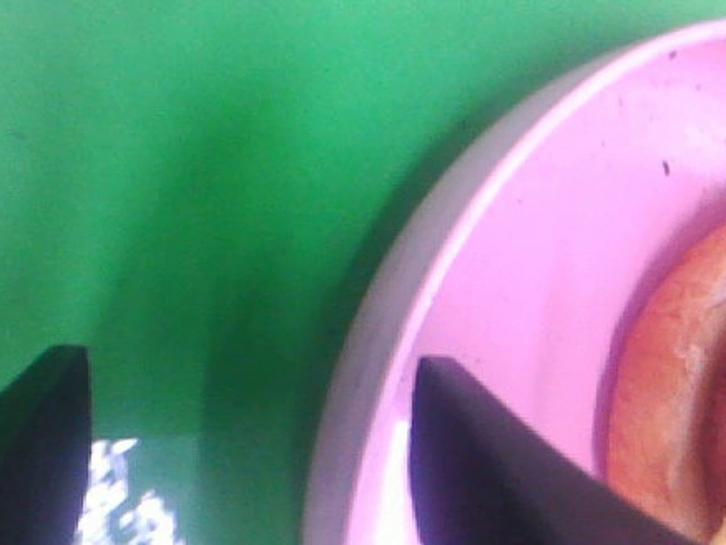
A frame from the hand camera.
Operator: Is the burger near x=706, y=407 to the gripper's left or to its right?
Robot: Right.
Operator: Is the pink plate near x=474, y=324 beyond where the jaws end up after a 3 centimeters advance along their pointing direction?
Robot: Yes.
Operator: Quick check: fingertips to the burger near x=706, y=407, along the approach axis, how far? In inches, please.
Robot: 1.6 inches.
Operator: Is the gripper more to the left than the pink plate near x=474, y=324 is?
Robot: Yes.
